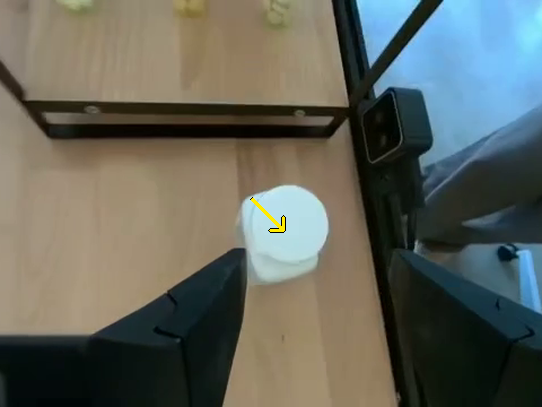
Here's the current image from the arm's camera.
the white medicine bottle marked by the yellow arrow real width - 4 cm
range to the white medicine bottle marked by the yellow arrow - 18 cm
